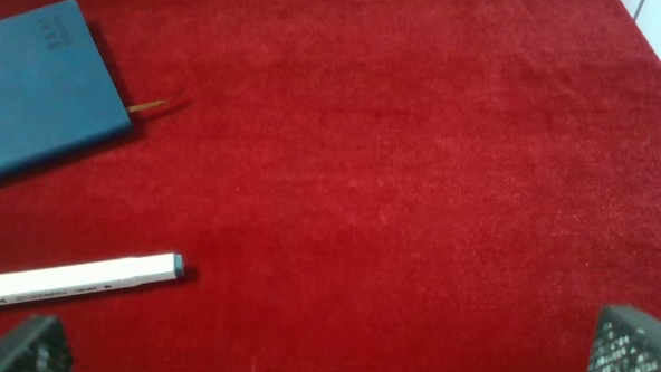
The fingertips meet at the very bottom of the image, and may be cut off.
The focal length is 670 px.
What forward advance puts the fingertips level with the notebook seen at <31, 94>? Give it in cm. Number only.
39.6
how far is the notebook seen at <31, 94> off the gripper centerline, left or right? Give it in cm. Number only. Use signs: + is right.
-20.4
